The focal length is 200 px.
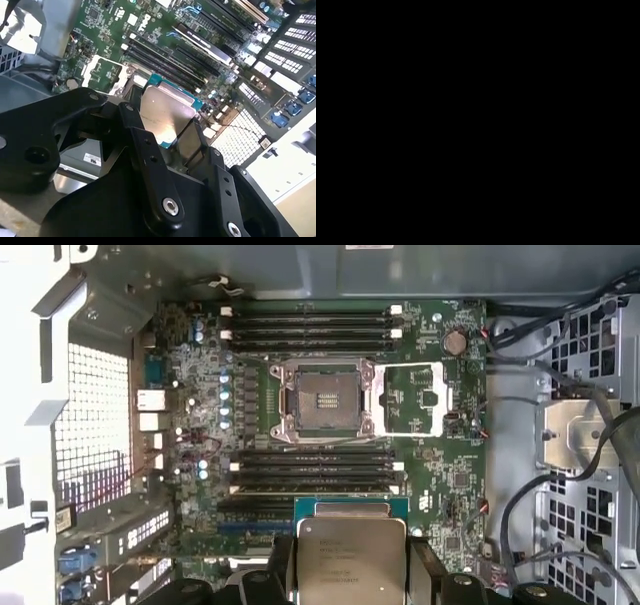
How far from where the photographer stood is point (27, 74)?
357mm

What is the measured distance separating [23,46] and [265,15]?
0.342 m

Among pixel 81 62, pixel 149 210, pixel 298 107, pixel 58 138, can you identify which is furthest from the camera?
pixel 81 62

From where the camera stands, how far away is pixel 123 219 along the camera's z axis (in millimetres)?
61

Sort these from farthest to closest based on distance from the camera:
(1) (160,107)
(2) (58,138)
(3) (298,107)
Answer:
(3) (298,107) > (1) (160,107) > (2) (58,138)

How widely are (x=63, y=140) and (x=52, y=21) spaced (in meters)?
0.305

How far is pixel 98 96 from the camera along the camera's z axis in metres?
0.107

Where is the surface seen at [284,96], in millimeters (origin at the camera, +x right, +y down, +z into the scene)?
(165, -28, 252)

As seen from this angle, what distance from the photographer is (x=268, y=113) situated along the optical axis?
26.5 centimetres

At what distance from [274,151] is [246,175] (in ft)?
0.532

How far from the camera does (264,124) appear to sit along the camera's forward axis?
28.3 cm

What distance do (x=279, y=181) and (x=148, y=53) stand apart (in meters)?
0.496

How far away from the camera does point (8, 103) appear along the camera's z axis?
11.58 inches

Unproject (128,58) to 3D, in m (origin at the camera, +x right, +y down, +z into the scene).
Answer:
(-0.050, -0.100, 0.329)

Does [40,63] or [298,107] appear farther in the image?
[40,63]

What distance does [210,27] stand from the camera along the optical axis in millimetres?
305

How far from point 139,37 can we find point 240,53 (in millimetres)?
171

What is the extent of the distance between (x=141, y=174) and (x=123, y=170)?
1.1 cm

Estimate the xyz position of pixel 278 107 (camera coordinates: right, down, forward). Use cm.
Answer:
(16.0, -1.4, 25.6)

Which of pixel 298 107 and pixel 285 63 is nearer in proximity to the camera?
pixel 298 107

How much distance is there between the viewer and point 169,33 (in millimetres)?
308

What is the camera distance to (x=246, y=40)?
0.316 meters
